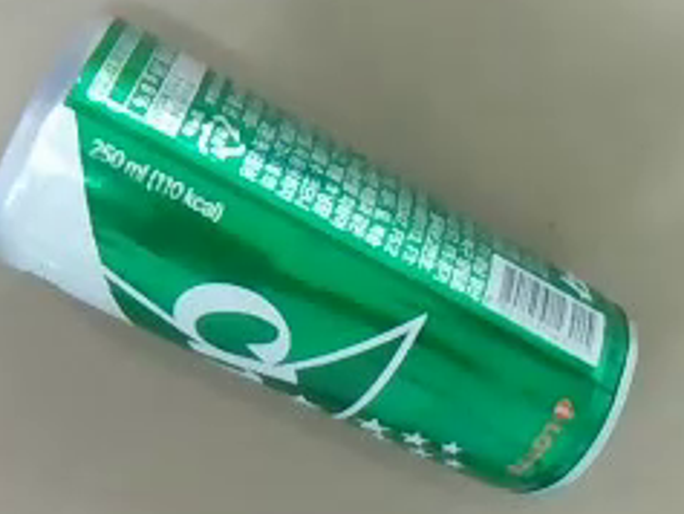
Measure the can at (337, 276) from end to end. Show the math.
Physical size ≈ 12.5 cm
Endpoints: (23, 119), (617, 416)
Size in the image = √((617 - 23)² + (416 - 119)²) = 664 px
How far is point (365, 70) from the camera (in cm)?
22.0
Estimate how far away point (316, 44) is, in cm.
21.4
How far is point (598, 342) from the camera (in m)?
0.204
